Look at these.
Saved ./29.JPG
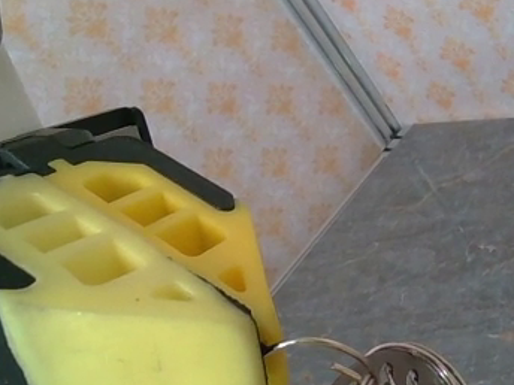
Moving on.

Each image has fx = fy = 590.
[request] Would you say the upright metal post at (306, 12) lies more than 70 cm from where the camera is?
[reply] Yes
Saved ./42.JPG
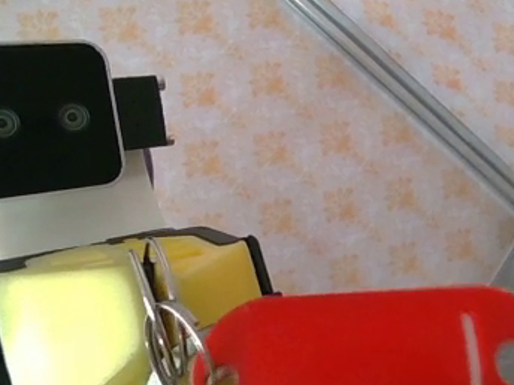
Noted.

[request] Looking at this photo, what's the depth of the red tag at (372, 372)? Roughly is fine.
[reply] About 7 cm
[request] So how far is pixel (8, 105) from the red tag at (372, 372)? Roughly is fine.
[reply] About 14 cm
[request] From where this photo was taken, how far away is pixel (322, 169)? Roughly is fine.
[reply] About 81 cm
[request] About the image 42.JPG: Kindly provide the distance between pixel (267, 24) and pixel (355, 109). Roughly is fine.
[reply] About 17 cm
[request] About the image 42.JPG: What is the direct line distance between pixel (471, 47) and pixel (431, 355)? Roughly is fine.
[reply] About 69 cm
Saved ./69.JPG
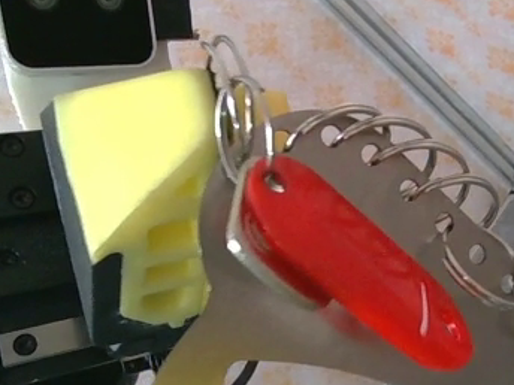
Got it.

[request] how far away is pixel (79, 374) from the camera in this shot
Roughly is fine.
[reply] About 26 cm
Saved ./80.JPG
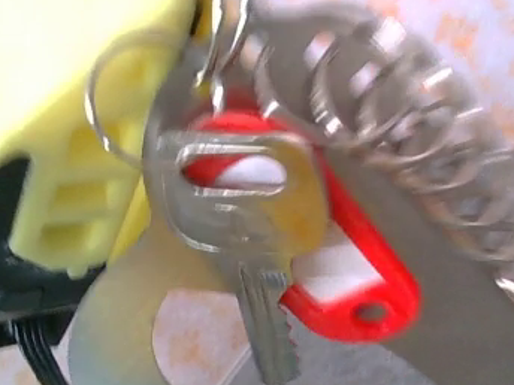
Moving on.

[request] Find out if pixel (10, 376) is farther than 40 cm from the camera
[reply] Yes
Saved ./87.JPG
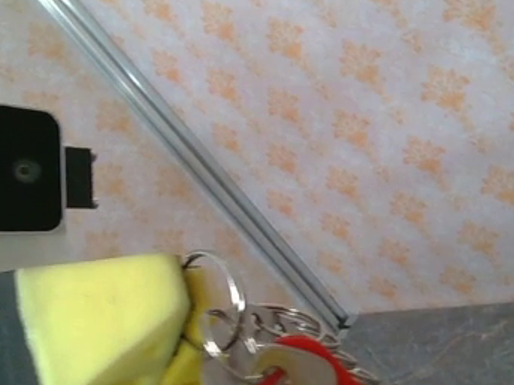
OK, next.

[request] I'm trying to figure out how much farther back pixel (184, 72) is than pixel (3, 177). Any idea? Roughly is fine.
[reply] About 61 cm
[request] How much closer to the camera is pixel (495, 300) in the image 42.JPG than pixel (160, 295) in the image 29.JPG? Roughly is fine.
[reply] 3 cm
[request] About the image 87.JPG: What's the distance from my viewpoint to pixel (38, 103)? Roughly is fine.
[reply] About 81 cm
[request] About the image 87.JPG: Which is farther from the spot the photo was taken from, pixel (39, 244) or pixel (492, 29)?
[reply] Pixel (492, 29)
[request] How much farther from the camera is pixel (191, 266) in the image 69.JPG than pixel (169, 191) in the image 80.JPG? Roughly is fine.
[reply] 3 cm
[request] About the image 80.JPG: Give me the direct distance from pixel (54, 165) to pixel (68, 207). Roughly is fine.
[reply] About 1 cm
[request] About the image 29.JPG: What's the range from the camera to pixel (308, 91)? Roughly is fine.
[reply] About 93 cm
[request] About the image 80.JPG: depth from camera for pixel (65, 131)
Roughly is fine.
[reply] About 9 cm
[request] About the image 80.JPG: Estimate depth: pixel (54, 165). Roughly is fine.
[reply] About 9 cm
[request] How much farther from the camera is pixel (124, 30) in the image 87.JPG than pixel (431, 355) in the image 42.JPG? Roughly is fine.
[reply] 76 cm
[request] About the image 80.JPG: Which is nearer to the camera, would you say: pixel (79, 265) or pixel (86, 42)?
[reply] Pixel (86, 42)
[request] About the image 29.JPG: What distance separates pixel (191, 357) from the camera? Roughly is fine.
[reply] About 9 cm
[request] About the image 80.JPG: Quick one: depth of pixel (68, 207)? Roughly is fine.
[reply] About 10 cm
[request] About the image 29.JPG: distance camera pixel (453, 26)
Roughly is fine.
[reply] About 73 cm
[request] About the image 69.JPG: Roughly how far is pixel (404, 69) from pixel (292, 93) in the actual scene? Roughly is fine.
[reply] About 17 cm
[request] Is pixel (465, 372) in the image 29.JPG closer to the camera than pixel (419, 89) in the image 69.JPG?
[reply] Yes
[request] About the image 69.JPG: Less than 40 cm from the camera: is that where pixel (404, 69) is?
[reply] No
